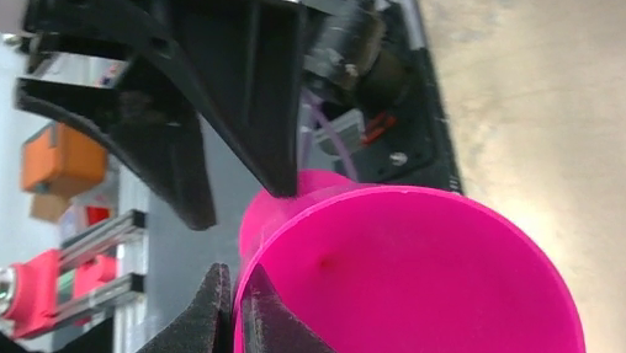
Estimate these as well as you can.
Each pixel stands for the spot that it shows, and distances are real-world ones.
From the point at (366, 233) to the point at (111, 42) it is 0.17 m.
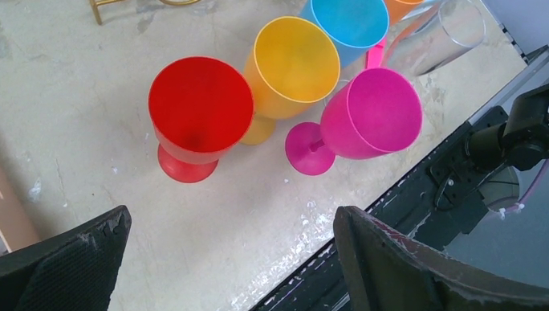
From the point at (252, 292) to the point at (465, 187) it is 0.36 m.
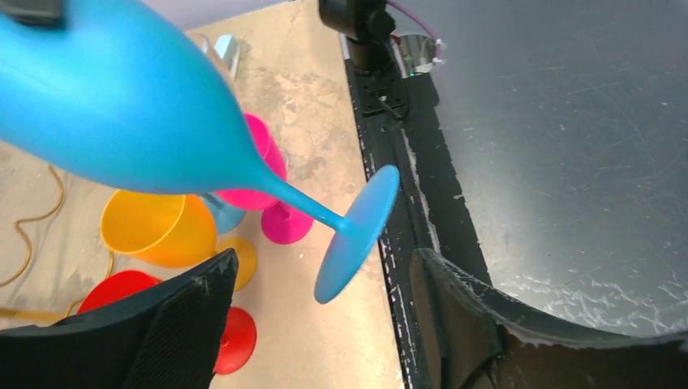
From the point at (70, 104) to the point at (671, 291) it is 0.48 m.
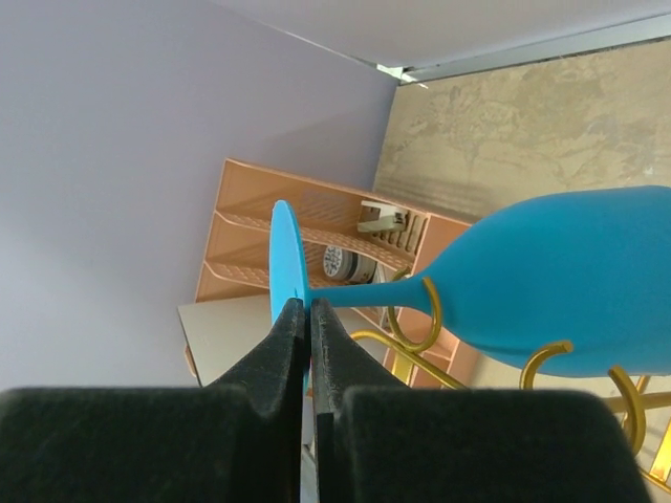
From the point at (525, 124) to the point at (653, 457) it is 0.37 m.
